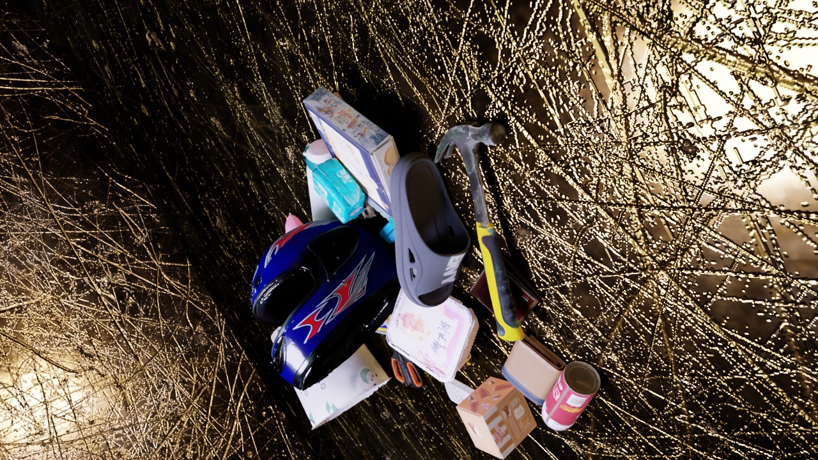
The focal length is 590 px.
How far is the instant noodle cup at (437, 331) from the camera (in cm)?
103.5
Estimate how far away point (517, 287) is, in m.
0.890
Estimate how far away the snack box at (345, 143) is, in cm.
93.1
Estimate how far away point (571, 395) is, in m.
0.847
